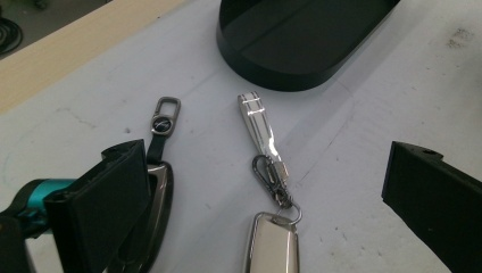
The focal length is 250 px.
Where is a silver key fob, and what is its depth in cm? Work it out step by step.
Position in the image: (273, 255)
Opposite edges: (249, 242), (297, 242)
Size in the image = 297 − 249 = 48 px
Real size ≈ 3.7 cm
Depth = focal length × real size / size in the image = 250 × 3.7 / 48 = 19.3 cm
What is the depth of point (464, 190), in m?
0.07
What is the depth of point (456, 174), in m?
0.07
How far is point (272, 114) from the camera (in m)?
0.25
